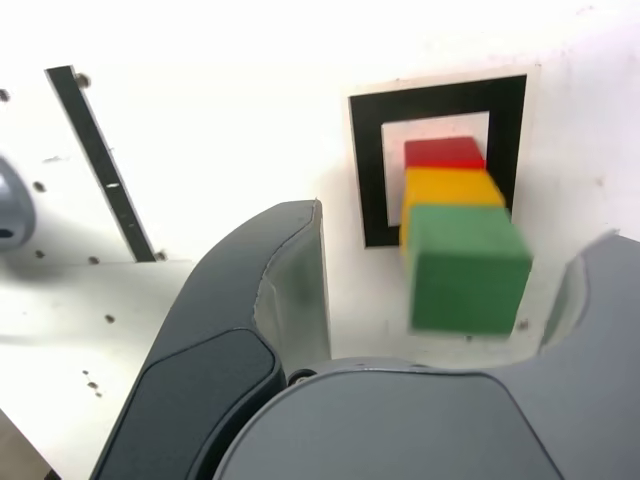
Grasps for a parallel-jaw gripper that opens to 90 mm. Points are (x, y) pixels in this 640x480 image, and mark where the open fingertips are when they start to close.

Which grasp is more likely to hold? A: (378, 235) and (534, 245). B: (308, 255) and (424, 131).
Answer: A

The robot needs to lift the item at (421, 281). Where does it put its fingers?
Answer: [[395, 300], [531, 195]]

